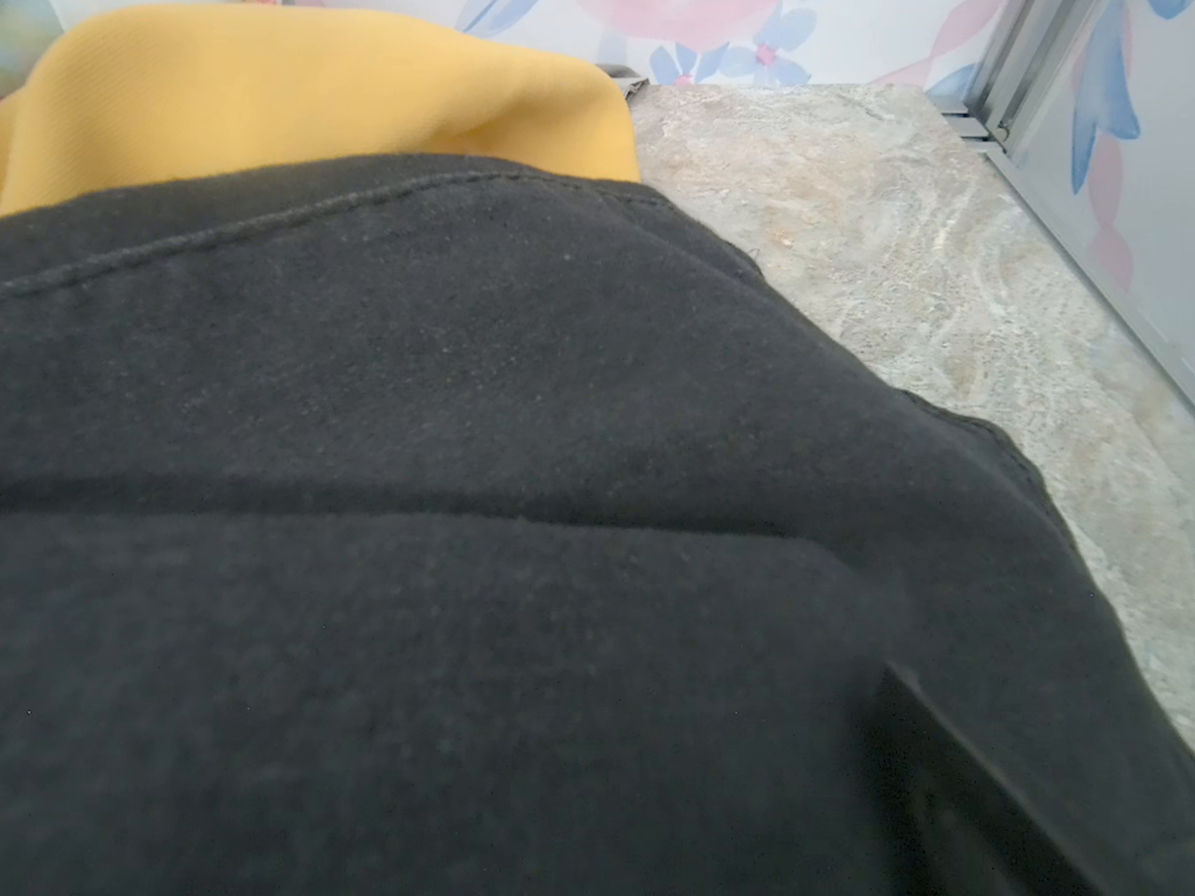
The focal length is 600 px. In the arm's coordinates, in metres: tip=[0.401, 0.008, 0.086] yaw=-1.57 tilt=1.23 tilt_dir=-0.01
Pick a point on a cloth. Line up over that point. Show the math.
Cloth: pixel (162, 93)
Spot straight below the gripper: (582, 801)
Error right in the image ≈ -0.080 m
Error up in the image ≈ 0.084 m
Image right, in the arm's axes = (cos(yaw), sin(yaw)) = (cos(-1.57), sin(-1.57)) = (0.001, -1.000)
Image up, in the arm's axes = (-sin(yaw), cos(yaw)) = (1.000, 0.001)
Move = error right × image right + error up × image up = -0.080 × (0.001, -1.000) + 0.084 × (1.000, 0.001) = (0.084, 0.080) m
Goal = tip + move = (0.401, 0.008) + (0.084, 0.080) = (0.485, 0.088) m
Distance to move = √(0.084² + 0.080²) = 0.116 m
Already lined up (within 0.02 m)? 0.116 ≥ 0.02, so no
